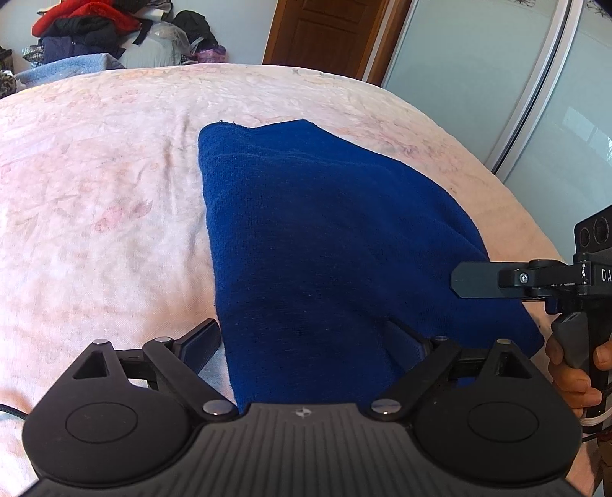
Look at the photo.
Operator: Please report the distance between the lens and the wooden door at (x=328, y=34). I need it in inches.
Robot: 72.1in.
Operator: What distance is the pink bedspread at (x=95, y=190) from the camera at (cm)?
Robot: 18.9cm.
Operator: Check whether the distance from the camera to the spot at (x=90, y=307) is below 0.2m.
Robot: Yes.
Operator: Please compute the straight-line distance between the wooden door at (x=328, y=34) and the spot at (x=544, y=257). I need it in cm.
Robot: 235.8cm.
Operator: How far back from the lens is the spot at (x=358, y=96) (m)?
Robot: 0.529m.
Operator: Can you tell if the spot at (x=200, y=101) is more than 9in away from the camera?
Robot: Yes.
